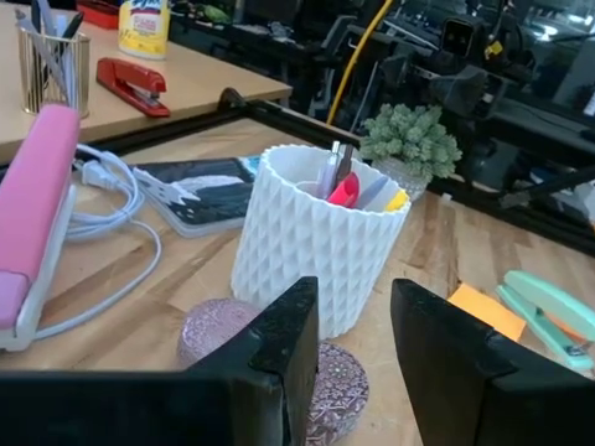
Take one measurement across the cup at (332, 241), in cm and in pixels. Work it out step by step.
Real size ≈ 11.0 cm
Endpoints: (248, 202), (384, 266)
Size in pixels = √((384 − 248)² + (266 − 202)²) = 150 px
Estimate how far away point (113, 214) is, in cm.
36.4
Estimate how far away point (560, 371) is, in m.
0.060
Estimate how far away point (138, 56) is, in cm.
96.4
